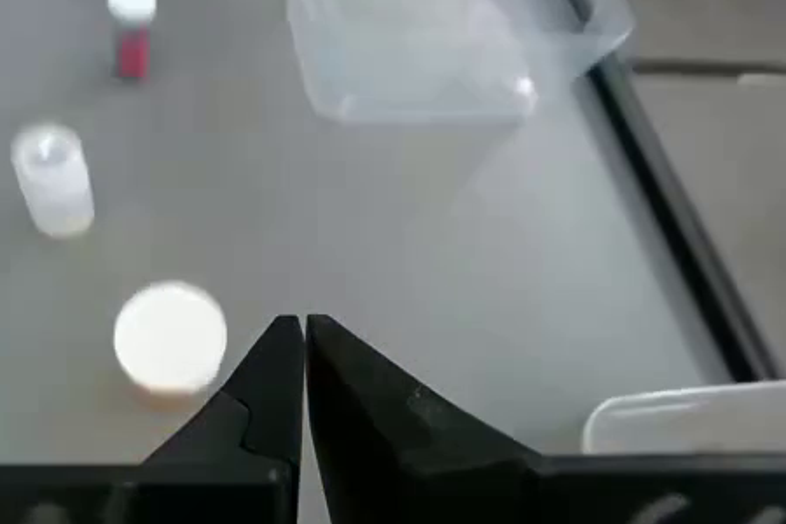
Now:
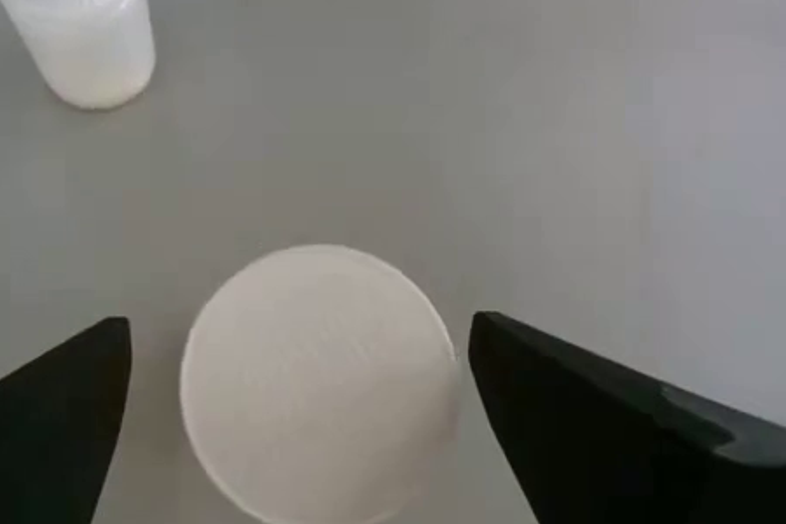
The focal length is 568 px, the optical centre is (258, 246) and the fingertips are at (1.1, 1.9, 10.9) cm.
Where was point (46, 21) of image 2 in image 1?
[41, 200]
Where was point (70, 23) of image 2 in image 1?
[53, 201]
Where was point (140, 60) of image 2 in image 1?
[87, 214]
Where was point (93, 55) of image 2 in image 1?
[63, 214]
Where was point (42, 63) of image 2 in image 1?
[37, 219]
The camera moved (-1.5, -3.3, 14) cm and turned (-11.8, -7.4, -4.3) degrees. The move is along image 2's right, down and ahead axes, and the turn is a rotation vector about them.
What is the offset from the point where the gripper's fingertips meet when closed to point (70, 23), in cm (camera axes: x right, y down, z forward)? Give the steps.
Match in image 1: (53, 201)
Lens distortion: small
With the camera's turn undone = (53, 201) rotated by (11.8, 7.4, 4.3) degrees = (135, 71)
Parallax in x = 135 - 70 = 65 px
Pixels from centre = 135 - 258 = -123 px
Depth = (focal length * move right - pixels from centre * move ahead) / parallax = (568 * (-1.5) - (-123) * 14) / 65 = (-852 - (-1722)) / 65 = 870 / 65 = 13.4 cm
Right of the camera = (x - centre x) * depth / focal length = (70 - 258) * 13.4 / 568 = -4.4 cm
Down from the camera = (y - centre y) * depth / focal length = (23 - 246) * 13.4 / 568 = -5.3 cm
From the fingertips = (right, down, depth) - fingertips = (-4.4, -5.3, 13.4) - (1.1, 1.9, 10.9) = (-5.5, -7.2, 2.5) cm
Between the fingers? no
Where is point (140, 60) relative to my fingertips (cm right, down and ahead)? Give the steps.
Match in image 1: (87, 214)
Lens distortion: small, but there's too little parallax to triangulate reliably
Estimated depth: about 15.3 cm
Right of the camera = (x - centre x) * depth / focal length = (140 - 258) * 15.3 / 568 = -3.2 cm
Down from the camera = (y - centre y) * depth / focal length = (60 - 246) * 15.3 / 568 = -5.0 cm
From the fingertips = (right, down, depth) - fingertips = (-3.2, -5.0, 15.3) - (1.1, 1.9, 10.9) = (-4.3, -6.9, 4.4) cm
Between the fingers? no
